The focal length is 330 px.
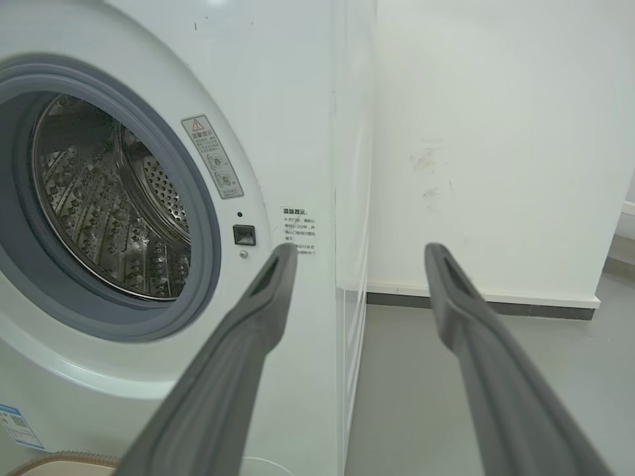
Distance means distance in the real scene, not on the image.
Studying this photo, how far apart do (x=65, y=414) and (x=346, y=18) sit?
2.268 ft

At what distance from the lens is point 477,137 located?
80.2 centimetres

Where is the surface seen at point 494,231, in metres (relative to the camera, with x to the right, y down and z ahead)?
(0.502, -0.018, 0.877)

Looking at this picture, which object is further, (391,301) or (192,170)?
(391,301)

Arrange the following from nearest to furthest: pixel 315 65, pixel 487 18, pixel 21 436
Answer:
pixel 315 65 → pixel 21 436 → pixel 487 18

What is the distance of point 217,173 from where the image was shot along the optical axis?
0.34 meters

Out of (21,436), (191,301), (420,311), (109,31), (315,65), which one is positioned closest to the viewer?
(315,65)

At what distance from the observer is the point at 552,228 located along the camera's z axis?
829mm

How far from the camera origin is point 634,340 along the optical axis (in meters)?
0.81

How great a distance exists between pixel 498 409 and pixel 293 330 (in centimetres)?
32.6

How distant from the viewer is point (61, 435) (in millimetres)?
583

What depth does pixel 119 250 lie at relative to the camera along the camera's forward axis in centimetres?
72.6

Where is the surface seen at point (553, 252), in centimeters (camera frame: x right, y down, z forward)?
(67.0, 4.1, 85.2)

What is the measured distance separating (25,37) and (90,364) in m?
0.42

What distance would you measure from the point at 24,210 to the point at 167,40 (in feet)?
1.28

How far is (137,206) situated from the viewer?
0.77 metres

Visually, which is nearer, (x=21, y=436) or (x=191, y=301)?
(x=191, y=301)

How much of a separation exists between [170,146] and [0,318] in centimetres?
41.3

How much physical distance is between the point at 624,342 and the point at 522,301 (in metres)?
0.29

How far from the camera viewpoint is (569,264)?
0.85 meters

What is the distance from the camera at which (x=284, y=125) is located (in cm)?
28.2

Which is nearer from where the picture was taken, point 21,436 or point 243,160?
point 243,160

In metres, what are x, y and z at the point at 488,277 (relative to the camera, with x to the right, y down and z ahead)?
(0.514, 0.119, 0.931)
